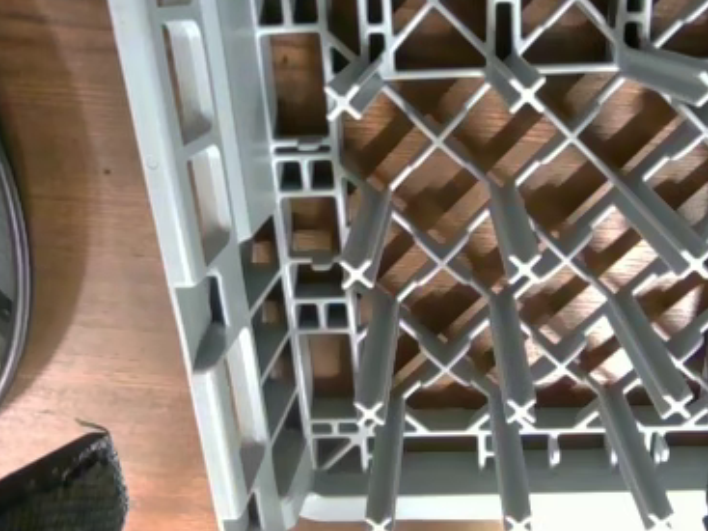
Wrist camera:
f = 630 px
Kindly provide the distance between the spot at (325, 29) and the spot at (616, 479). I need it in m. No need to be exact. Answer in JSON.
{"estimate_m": 0.25}

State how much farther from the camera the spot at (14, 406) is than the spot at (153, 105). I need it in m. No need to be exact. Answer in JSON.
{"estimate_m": 0.18}

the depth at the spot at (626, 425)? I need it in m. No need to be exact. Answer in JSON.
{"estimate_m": 0.27}

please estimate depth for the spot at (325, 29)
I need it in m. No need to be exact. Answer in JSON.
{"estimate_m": 0.24}

